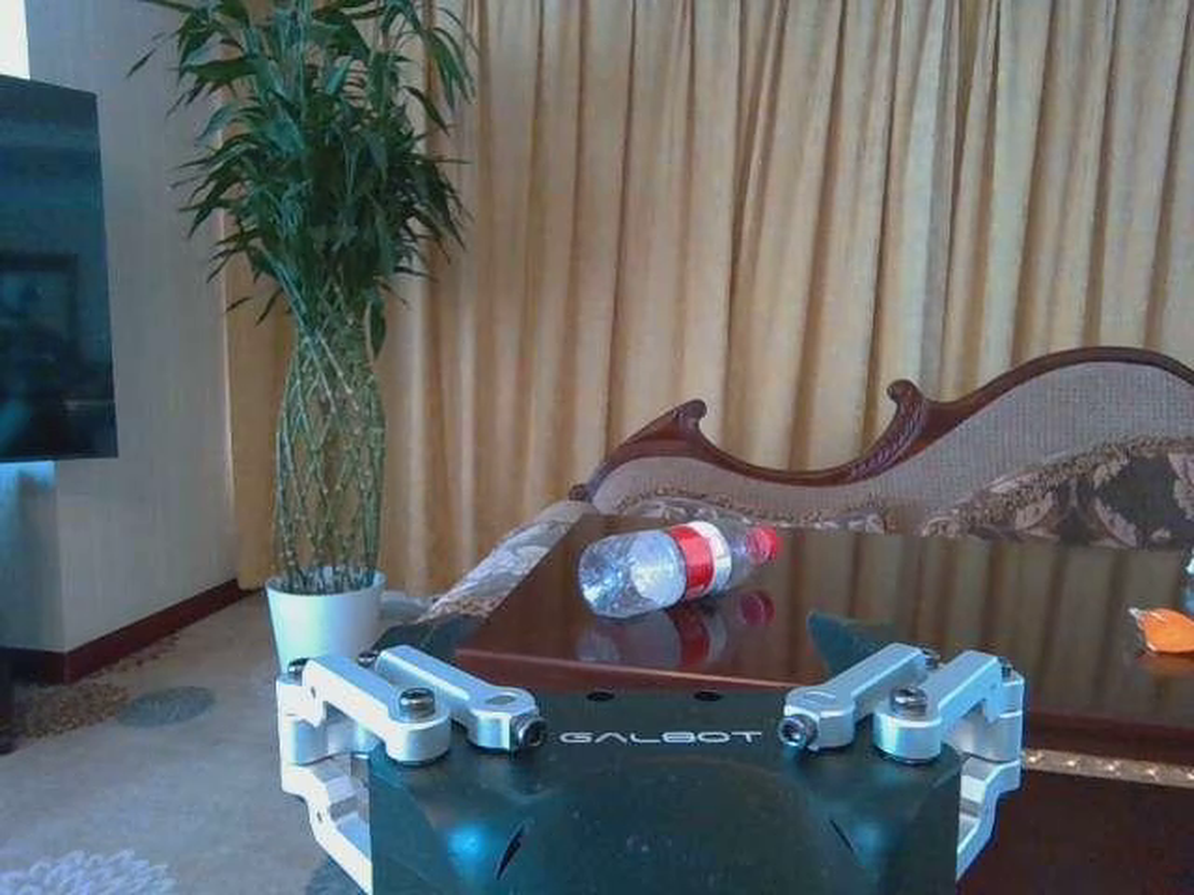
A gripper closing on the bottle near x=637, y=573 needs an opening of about 0.2 ft.
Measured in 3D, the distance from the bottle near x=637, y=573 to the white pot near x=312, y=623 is 5.6 ft.
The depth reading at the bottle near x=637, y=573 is 1.8 ft.
